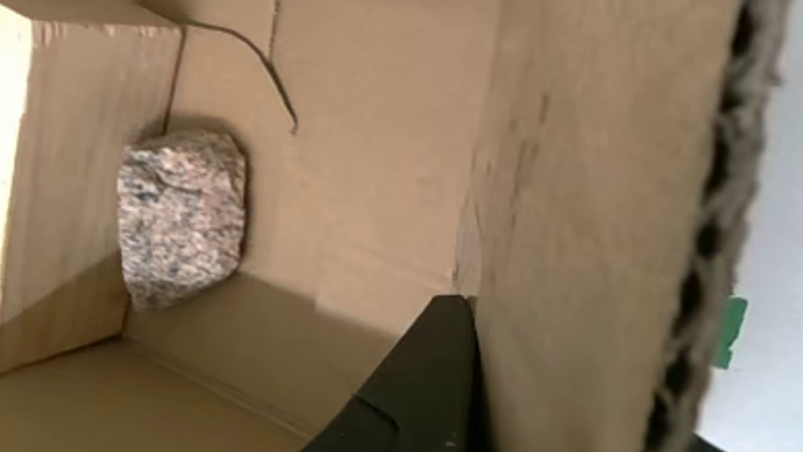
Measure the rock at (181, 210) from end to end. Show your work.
True size ≈ 5.5 cm
Endpoints: (181, 131), (181, 300)
Size in the image = 300 − 131 = 169 px
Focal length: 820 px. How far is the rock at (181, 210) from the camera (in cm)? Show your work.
Distance = focal length × true size ÷ size in the image = 820 × 5.5 ÷ 169 = 26.7 cm
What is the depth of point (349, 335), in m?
0.263
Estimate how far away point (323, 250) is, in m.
0.264
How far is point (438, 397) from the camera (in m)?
0.075
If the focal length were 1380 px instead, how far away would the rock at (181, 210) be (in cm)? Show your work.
Distance = focal length × true size ÷ size in the image = 1380 × 5.5 ÷ 169 = 44.9 cm
